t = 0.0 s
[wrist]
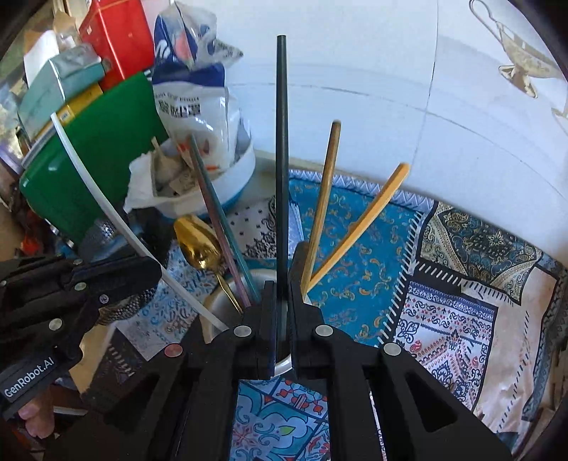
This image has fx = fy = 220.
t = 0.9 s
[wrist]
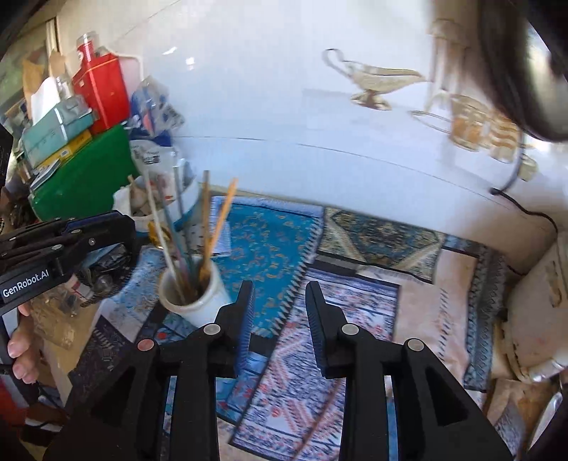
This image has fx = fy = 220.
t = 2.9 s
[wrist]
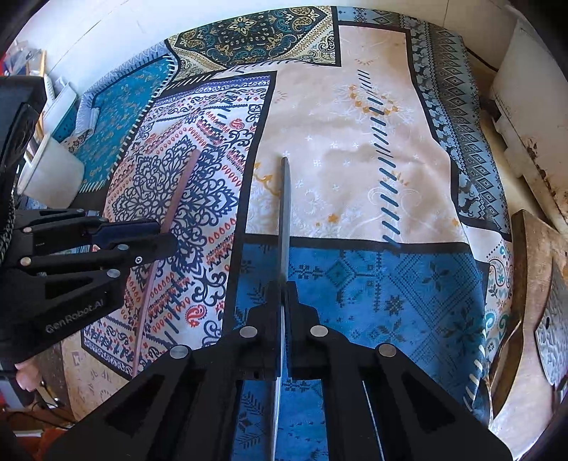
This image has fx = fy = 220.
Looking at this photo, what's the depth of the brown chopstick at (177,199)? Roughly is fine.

Its depth is about 17 cm.

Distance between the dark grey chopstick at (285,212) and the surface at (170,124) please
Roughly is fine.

Around 18 cm, point to point.

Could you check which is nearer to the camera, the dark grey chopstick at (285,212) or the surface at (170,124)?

The dark grey chopstick at (285,212) is nearer.

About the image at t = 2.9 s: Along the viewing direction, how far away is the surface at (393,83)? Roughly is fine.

Close to 18 cm.

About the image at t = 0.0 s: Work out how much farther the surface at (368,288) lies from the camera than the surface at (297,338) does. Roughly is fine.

Just about 18 cm.

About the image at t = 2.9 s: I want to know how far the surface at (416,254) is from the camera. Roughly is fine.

Somewhere near 13 cm.

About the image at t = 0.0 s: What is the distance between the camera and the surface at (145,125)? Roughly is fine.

I'd estimate 30 cm.

